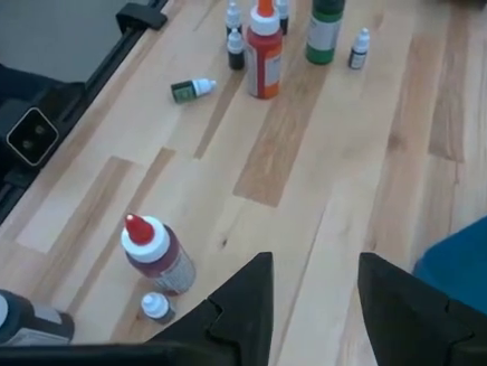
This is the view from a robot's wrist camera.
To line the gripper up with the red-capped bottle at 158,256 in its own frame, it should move 0.090 metres to the left and 0.059 metres down.
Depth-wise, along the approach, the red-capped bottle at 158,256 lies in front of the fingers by 0.111 metres.
